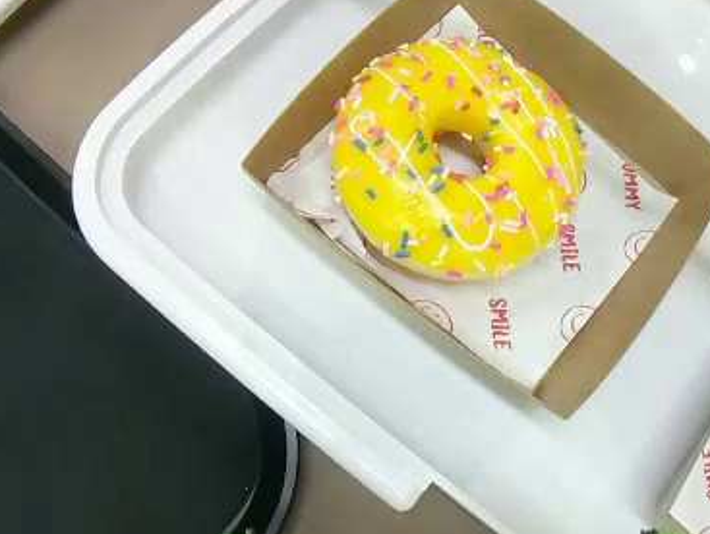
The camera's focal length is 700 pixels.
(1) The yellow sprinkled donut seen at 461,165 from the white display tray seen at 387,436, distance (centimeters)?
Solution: 10.4 centimeters.
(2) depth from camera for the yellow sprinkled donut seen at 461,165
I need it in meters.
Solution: 0.258 meters.
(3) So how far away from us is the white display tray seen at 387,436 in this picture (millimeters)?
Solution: 227 millimeters.
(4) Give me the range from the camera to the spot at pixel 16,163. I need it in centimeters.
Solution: 26.7 centimeters.
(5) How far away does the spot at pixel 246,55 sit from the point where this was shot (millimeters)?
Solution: 269 millimeters.
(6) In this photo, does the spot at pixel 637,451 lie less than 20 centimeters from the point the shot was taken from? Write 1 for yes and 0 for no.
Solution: 0
